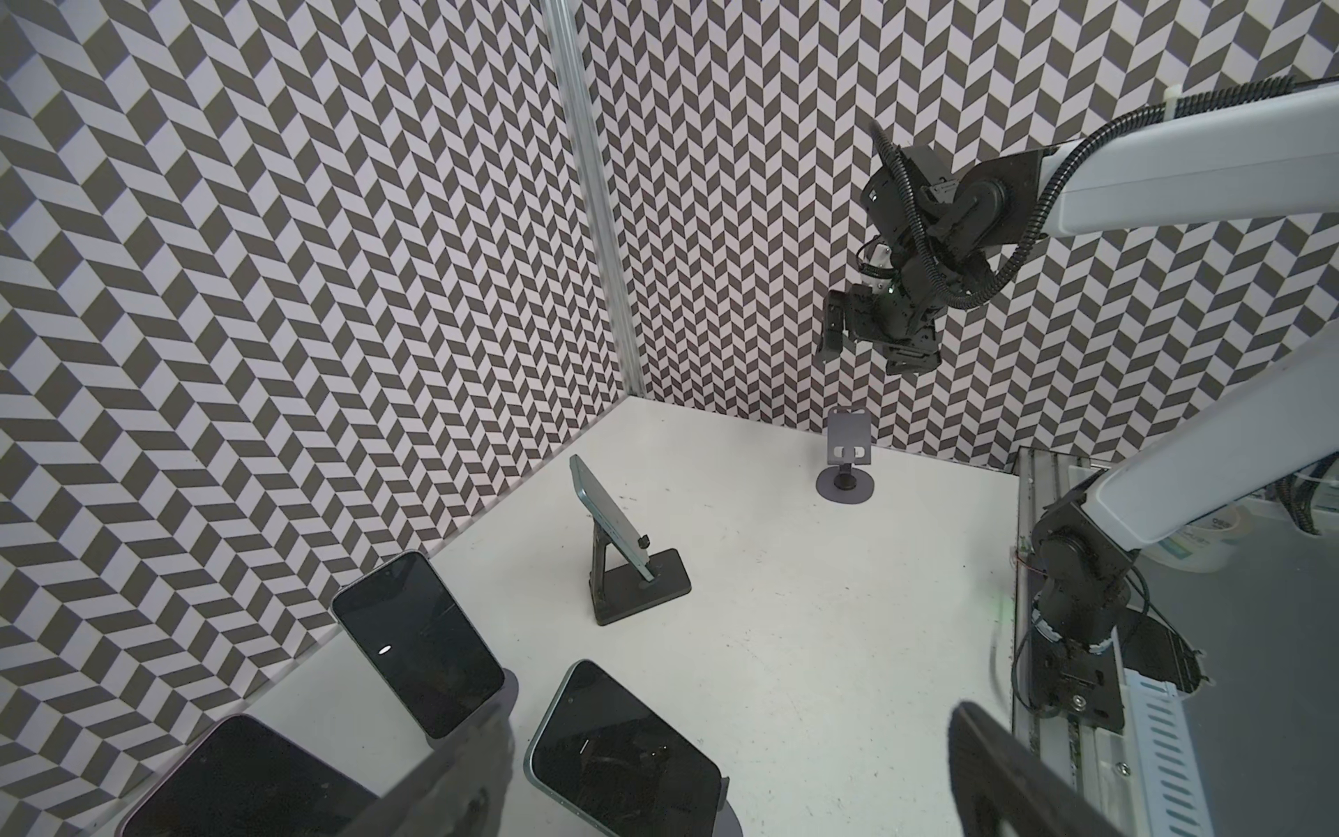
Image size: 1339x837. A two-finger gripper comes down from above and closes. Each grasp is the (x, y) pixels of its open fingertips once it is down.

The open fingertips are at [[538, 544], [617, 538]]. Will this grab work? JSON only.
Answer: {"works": false, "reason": "misses"}

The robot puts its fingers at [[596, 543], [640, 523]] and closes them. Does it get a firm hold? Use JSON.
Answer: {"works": false, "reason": "misses"}

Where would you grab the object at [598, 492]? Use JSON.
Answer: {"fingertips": [[570, 500], [610, 482]]}

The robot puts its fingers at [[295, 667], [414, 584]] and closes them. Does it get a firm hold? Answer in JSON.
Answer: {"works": false, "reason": "finger_hits_object"}

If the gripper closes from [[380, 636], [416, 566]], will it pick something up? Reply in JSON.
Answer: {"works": false, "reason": "slips"}

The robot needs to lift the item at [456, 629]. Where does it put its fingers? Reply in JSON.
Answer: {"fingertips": [[338, 635], [452, 571]]}

